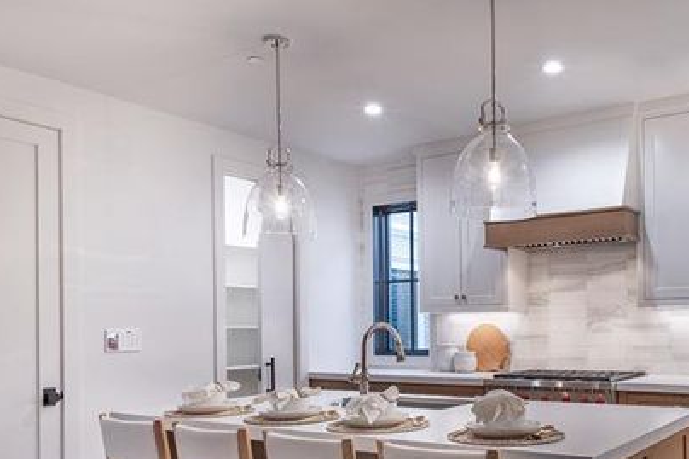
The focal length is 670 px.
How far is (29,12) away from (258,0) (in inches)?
41.6

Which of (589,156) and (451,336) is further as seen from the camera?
(451,336)

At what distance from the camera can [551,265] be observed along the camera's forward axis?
484 cm

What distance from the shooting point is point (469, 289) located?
5.02 metres

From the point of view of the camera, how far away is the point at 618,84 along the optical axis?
3.93m

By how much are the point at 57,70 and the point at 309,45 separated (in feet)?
4.91

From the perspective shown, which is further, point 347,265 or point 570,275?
point 347,265

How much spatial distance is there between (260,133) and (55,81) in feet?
4.49

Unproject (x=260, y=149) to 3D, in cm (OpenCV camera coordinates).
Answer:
(-57, -56, 546)

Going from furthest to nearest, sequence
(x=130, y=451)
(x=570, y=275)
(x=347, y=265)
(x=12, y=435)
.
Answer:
1. (x=347, y=265)
2. (x=570, y=275)
3. (x=12, y=435)
4. (x=130, y=451)

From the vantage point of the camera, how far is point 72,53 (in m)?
4.01

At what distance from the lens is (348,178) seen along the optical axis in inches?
244

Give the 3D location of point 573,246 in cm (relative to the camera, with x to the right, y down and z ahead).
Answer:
(166, 12, 468)

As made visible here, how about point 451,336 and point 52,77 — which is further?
point 451,336

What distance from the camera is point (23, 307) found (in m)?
4.12

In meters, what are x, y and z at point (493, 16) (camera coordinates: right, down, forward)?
(0.70, -0.95, 3.16)

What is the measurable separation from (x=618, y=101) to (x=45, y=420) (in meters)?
3.91

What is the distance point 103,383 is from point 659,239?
11.6 ft

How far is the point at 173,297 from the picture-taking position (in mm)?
4795

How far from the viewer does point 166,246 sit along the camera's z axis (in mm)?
4801

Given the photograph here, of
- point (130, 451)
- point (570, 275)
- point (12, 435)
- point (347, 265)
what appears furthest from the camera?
point (347, 265)

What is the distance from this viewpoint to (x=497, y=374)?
453cm

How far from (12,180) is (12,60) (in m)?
0.62
